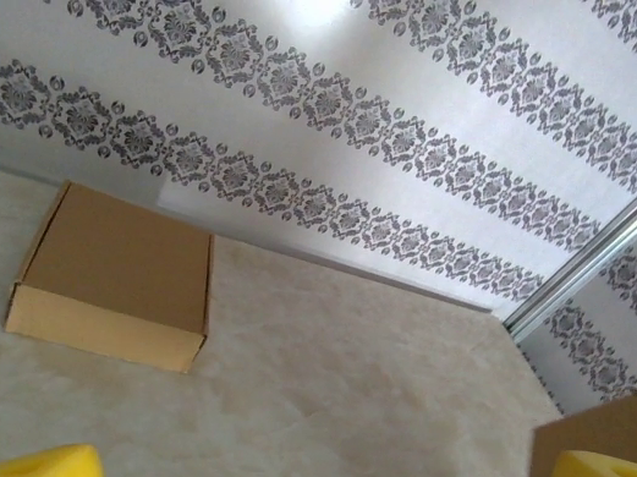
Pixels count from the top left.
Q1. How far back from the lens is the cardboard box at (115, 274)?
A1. 411 mm

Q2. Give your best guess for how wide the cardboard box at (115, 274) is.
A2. 150 mm

